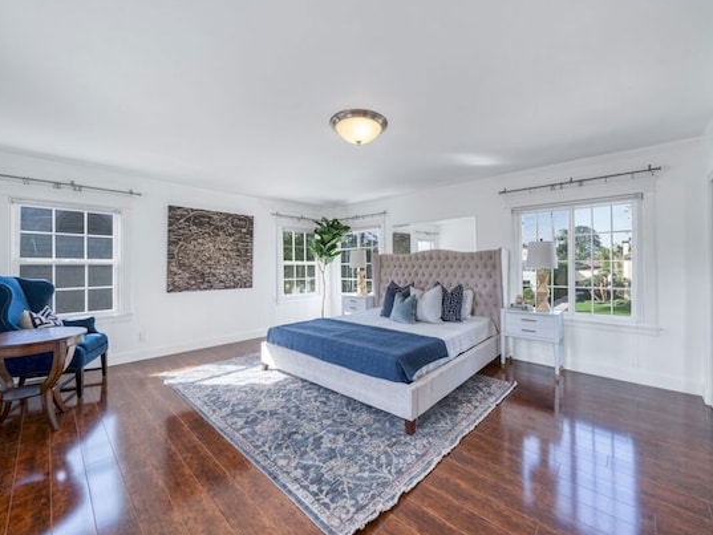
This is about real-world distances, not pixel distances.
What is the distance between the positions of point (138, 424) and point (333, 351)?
166 cm

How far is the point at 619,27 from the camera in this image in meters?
1.64

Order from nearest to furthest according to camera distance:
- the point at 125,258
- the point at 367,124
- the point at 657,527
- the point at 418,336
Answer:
the point at 657,527
the point at 367,124
the point at 418,336
the point at 125,258

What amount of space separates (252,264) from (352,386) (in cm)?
347

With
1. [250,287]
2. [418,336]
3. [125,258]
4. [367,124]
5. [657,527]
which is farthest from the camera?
[250,287]

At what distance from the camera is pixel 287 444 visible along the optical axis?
7.76 feet

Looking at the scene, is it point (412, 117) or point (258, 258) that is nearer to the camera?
point (412, 117)

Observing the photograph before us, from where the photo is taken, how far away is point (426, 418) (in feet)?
8.79

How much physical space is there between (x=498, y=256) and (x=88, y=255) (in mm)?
5230

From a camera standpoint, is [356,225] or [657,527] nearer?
[657,527]

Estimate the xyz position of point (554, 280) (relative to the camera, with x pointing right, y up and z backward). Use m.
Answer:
(2.48, -0.17, -3.93)

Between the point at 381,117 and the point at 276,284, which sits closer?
the point at 381,117

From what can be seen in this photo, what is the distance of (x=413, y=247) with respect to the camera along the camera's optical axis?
6.96m

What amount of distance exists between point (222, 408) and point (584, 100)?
3897 mm

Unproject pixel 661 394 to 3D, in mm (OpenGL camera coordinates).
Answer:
(2980, -1241, -3003)

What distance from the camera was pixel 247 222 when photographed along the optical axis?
556cm

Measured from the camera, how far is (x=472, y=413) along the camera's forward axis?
274 centimetres

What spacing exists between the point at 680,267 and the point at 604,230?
76cm

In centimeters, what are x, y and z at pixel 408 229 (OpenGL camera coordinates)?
(103, 75, -629)

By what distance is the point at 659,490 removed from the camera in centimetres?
175

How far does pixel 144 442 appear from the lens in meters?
2.46

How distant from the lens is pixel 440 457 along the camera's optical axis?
2.14 metres

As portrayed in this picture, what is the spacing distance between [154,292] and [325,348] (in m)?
3.02
